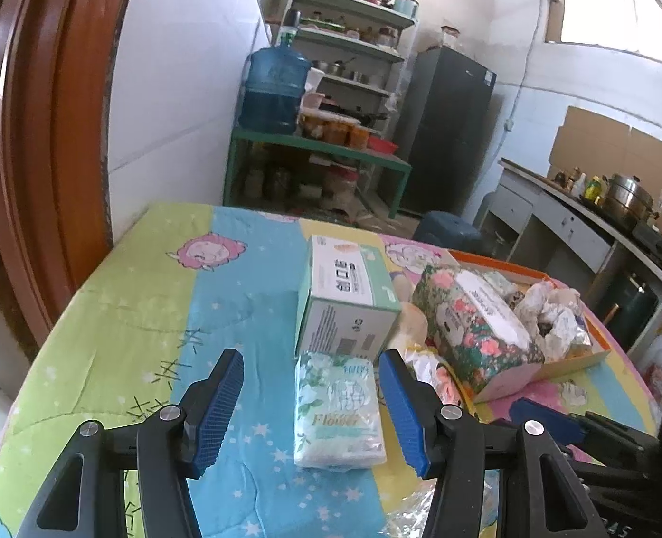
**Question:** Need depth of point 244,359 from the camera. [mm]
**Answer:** 209 mm

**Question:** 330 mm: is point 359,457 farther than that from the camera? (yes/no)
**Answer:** no

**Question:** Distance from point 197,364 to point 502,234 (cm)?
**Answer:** 175.5 cm

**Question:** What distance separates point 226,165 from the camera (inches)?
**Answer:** 45.6 in

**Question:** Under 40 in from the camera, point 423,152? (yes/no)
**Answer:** no

